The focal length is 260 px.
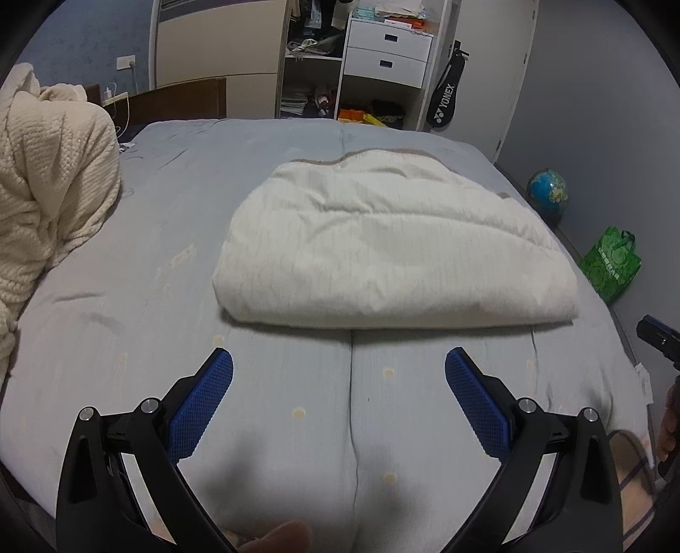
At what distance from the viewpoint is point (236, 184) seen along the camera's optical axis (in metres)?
0.446

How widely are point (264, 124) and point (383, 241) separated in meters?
0.776

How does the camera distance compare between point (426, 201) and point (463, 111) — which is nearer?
point (426, 201)

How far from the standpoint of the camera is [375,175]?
0.309m

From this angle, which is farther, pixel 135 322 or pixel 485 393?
pixel 135 322

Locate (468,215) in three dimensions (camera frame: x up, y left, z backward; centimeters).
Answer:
(7.8, -15.5, -28.6)

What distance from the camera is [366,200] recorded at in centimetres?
28.2

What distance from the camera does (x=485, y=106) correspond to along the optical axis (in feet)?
5.252

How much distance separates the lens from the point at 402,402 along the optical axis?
23.3 centimetres

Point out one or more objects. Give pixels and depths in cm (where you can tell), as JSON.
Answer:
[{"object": "cream knitted blanket", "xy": [46, 182]}, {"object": "white quilted cloth", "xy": [382, 251], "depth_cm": 26.4}, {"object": "grey-blue bed", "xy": [169, 238], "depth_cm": 34.1}]

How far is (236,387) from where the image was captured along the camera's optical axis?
8.85 inches

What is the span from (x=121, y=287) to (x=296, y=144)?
0.543 metres

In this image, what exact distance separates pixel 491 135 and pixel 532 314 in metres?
2.312

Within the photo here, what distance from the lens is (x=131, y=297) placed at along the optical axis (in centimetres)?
26.7

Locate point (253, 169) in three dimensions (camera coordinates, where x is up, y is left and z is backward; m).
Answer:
(0.230, 0.182, -0.495)

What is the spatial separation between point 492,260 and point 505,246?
0.121 ft

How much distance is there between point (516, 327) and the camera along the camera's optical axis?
0.309m

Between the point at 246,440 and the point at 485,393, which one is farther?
the point at 246,440
